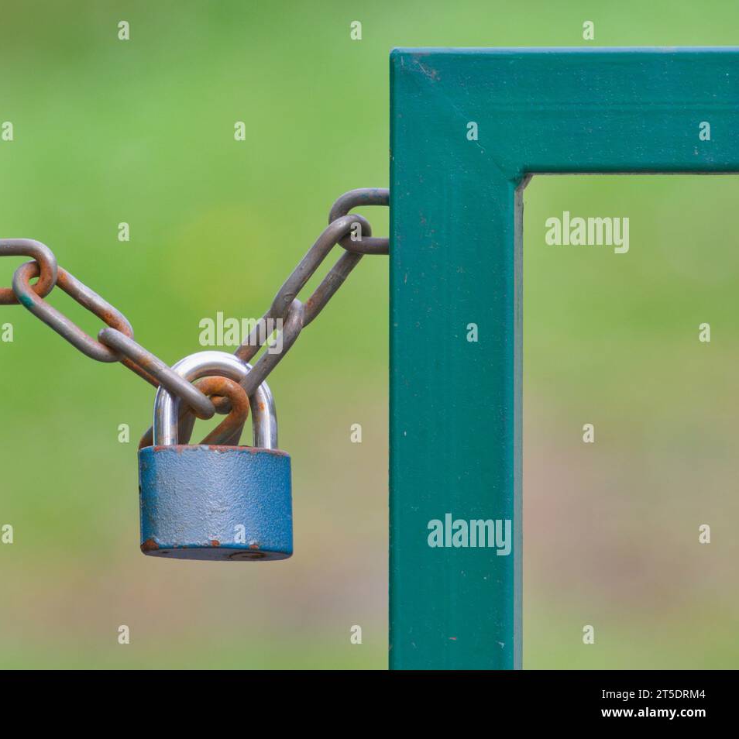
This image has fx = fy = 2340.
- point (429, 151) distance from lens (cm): 82.2
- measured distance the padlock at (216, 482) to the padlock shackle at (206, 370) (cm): 5.4
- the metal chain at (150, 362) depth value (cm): 89.4
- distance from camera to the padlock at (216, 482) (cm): 87.1
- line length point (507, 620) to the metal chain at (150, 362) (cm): 17.5
